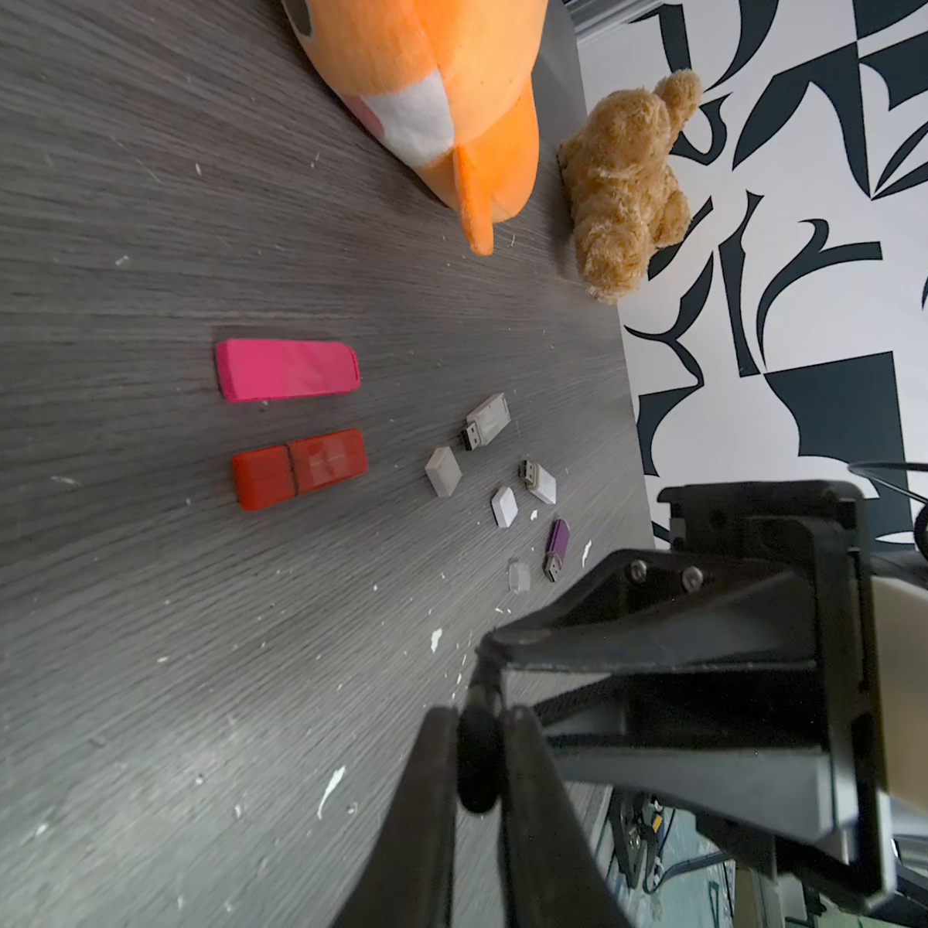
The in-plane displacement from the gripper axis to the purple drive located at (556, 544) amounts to 6.4 cm to the right and 14.4 cm down.
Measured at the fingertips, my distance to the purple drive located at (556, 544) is 29.2 cm.
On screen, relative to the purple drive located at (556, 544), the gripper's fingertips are lower.
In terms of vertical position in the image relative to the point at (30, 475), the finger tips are further down.
